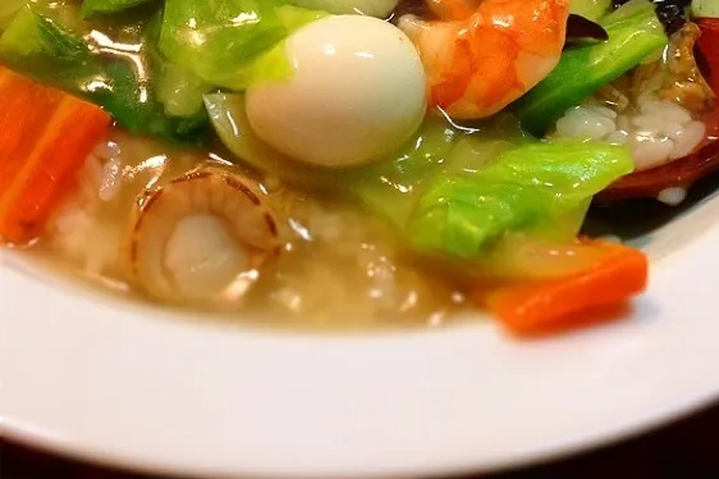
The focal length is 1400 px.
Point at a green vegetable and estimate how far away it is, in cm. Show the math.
Location: (517, 196)
Edges: (410, 235), (630, 158)
Size in the image = sqrt((630 - 410)^2 + (235 - 158)^2) = 233 px
Real size ≈ 4.1 cm
Depth = focal length * real size / size in the image = 1400 * 4.1 / 233 = 24.6 cm
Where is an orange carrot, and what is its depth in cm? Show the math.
Location: (572, 291)
Edges: (497, 316), (646, 264)
Size in the image = sqrt((646 - 497)^2 + (316 - 264)^2) = 158 px
Real size ≈ 2.6 cm
Depth = focal length * real size / size in the image = 1400 * 2.6 / 158 = 23.0 cm
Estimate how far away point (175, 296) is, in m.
0.241
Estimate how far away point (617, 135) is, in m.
0.271
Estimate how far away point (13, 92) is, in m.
0.257
